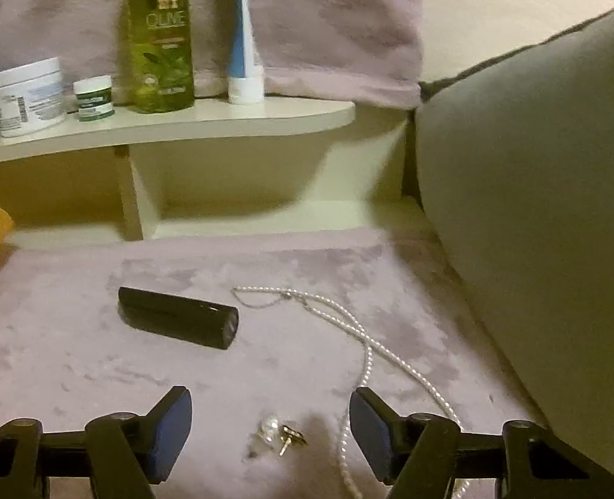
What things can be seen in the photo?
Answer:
There is a shelf with two jars, a green bottle and a blue and white tube, plus a black tube-like object, a pearl necklace, earrings, a pinkish cloth and a large grey cushion-like object.
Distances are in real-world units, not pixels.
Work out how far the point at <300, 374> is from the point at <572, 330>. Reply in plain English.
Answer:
It's about 5.3 inches.
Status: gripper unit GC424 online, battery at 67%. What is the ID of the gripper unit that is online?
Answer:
GC424
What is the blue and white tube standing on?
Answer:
It is standing on the cream shelf.
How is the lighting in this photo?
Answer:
Dim and yellowish, with soft shadows.
